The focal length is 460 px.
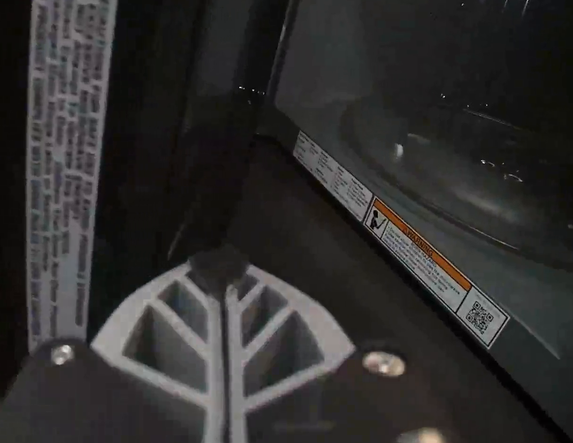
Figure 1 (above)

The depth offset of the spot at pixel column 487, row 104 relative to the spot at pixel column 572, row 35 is 97 mm.
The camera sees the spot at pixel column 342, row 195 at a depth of 403 mm.
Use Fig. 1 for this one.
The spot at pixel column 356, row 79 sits 526 mm from the camera.
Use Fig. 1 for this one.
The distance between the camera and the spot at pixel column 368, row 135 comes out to 444 mm.
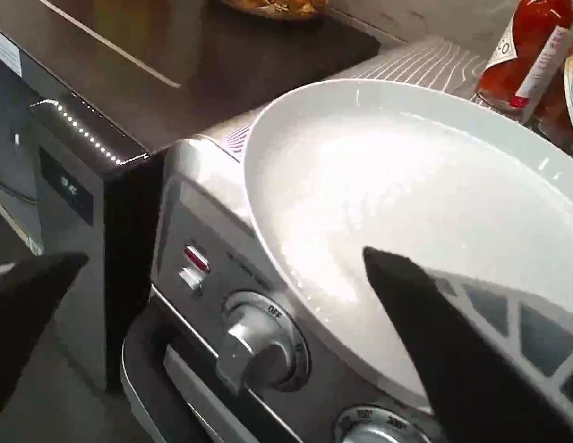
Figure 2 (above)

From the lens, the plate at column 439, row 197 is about 226 mm away.
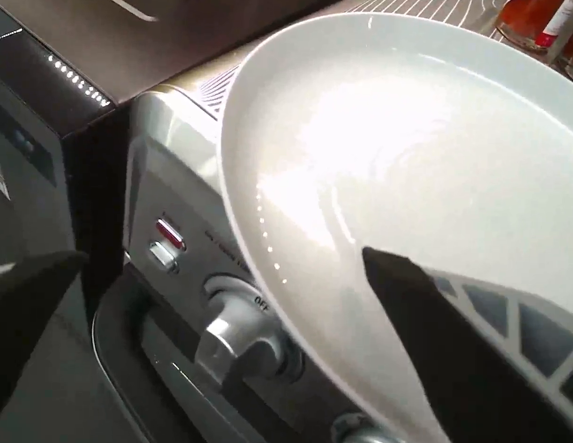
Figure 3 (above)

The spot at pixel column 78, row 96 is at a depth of 214 mm.
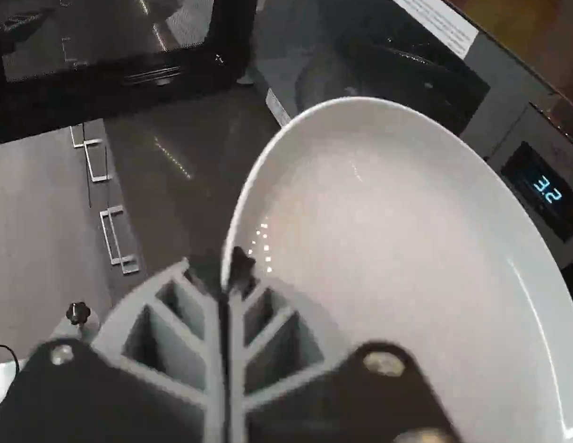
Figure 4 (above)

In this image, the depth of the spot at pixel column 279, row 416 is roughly 72 mm.
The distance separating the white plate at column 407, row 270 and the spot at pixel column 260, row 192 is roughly 81 mm.
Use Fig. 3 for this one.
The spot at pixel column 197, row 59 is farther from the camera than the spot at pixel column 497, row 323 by 169 mm.
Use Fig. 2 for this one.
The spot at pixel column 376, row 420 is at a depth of 191 mm.
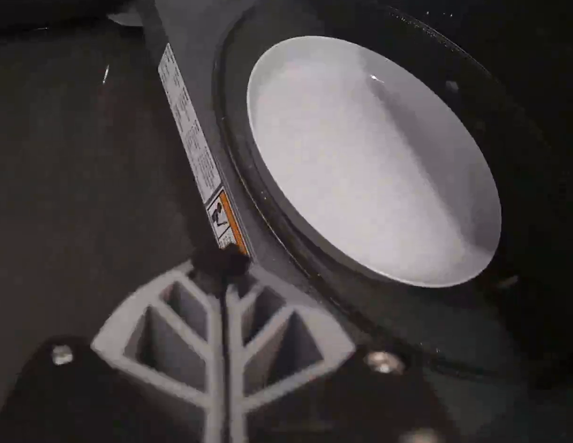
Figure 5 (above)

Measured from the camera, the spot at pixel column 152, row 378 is 76 mm away.
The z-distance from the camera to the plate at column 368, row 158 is 301 mm.
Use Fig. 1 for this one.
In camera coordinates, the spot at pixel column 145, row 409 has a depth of 67 mm.
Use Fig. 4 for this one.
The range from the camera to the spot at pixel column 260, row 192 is 158 mm.
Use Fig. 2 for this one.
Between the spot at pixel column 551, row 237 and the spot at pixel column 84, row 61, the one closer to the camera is the spot at pixel column 551, row 237.
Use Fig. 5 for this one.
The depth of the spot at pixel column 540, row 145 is 415 mm.
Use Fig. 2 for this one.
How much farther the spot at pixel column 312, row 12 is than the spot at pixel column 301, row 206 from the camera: 250 mm.
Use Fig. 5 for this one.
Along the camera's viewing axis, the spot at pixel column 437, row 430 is 67 mm out.
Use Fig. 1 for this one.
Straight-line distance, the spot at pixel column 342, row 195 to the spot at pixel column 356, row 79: 190 mm.
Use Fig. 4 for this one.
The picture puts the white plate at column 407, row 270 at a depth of 204 mm.
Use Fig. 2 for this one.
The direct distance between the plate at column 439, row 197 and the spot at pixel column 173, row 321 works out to 162 mm.
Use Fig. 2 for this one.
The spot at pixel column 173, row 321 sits 273 mm from the camera.
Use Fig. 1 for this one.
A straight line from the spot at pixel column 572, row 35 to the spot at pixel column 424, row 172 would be 292 mm long.
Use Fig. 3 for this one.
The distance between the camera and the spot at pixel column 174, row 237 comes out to 186 mm.
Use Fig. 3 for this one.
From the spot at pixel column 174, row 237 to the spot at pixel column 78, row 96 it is 95 mm.
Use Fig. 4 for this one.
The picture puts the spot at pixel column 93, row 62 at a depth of 529 mm.
